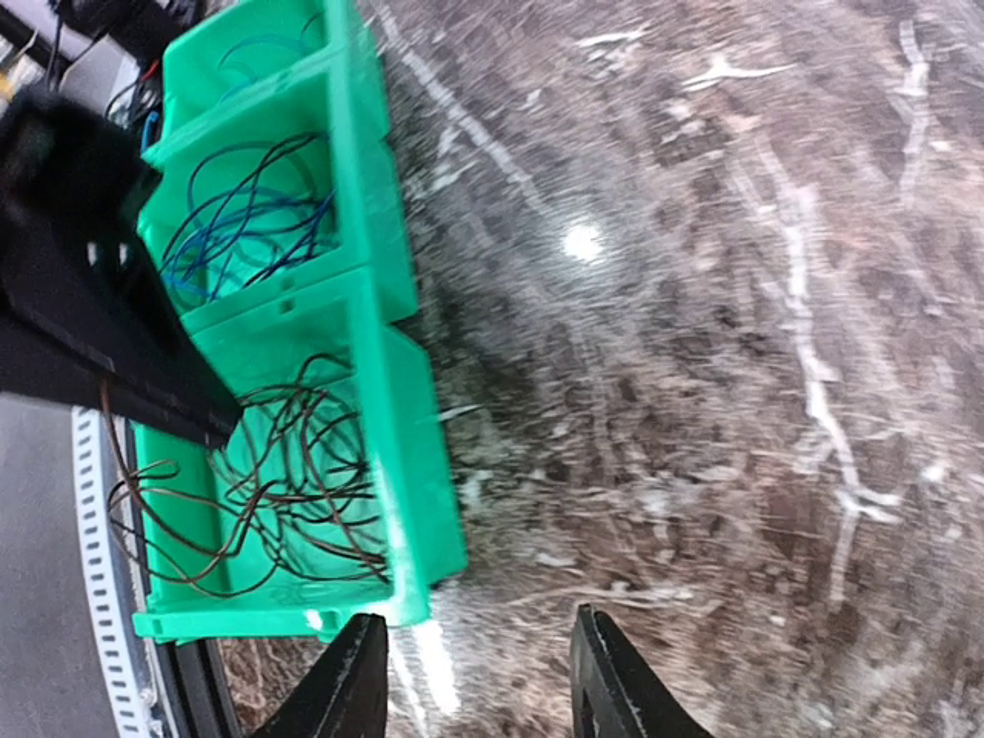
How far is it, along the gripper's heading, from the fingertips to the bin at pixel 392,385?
0.096 m

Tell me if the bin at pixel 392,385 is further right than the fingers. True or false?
False

